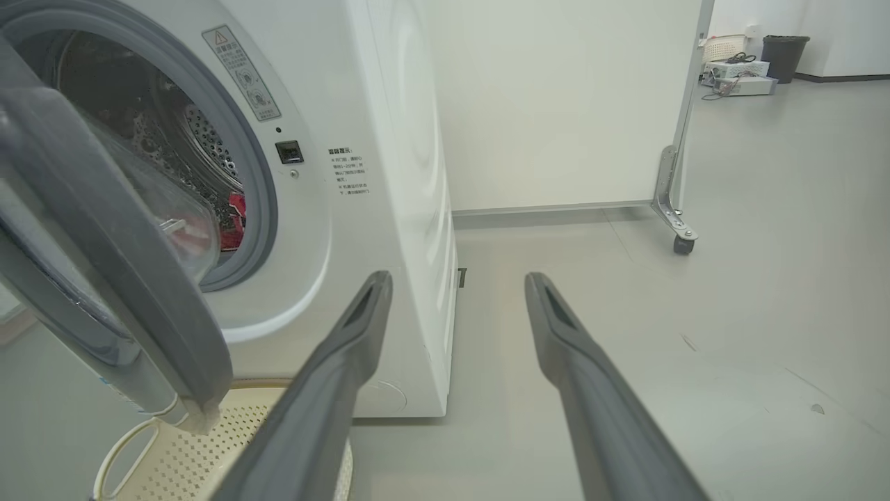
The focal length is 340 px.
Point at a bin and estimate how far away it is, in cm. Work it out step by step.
Position in the image: (782, 56)
Opposite edges: (761, 56), (799, 60)
Size in pixels = √((799 − 761)² + (60 − 56)²) = 38 px
Real size ≈ 26.0 cm
Distance = focal length × real size ÷ size in pixels = 340 × 26.0 ÷ 38 = 232.6 cm
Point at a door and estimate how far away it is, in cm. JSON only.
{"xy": [119, 251], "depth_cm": 15.0}
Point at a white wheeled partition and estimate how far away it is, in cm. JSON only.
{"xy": [685, 244], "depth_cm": 83.8}
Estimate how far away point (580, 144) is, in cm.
87.8
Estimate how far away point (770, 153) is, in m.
1.307
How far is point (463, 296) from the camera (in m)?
0.815
